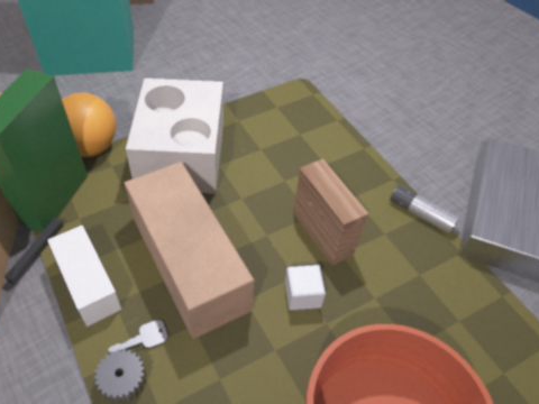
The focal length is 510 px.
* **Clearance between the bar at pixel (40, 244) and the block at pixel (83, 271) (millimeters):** 18mm
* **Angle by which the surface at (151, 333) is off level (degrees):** 0 deg
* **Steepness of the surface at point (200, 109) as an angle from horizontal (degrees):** 0 deg
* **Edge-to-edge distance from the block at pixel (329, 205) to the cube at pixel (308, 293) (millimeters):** 23mm
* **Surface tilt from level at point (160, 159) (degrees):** 90 deg
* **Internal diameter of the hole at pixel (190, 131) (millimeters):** 40mm
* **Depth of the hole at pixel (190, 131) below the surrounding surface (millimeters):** 15mm
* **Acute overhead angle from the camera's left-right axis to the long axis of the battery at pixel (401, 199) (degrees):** 37 deg
